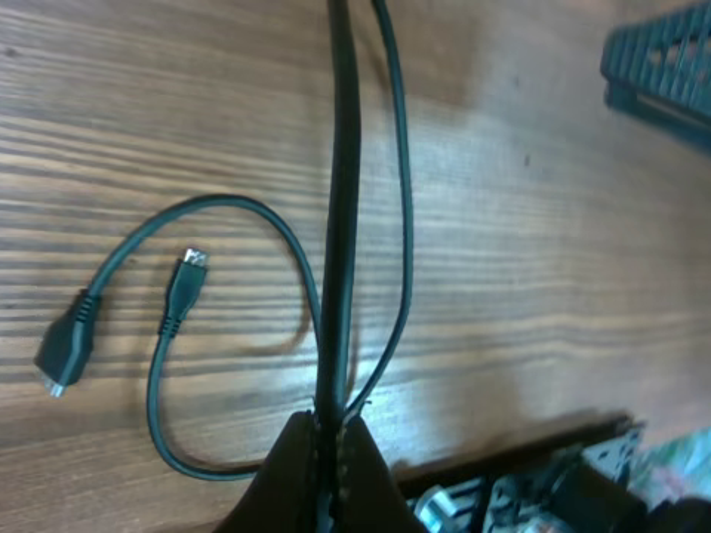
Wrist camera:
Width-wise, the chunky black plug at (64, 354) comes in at 21 mm.
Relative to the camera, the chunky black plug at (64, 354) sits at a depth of 216 mm.
